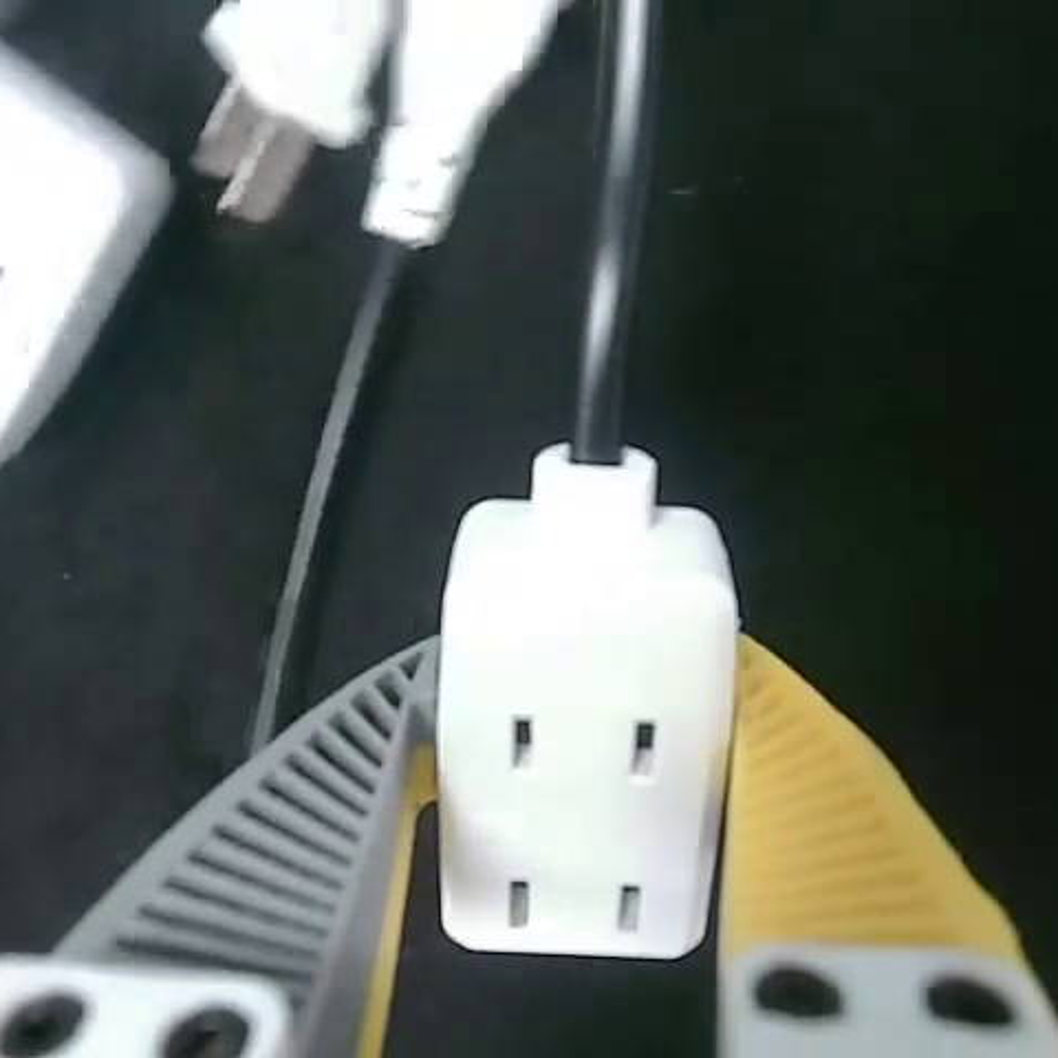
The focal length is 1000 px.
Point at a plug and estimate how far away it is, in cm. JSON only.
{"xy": [589, 627], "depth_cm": 10.5}
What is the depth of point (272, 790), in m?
0.097
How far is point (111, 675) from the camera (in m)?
0.162
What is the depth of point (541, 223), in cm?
15.0
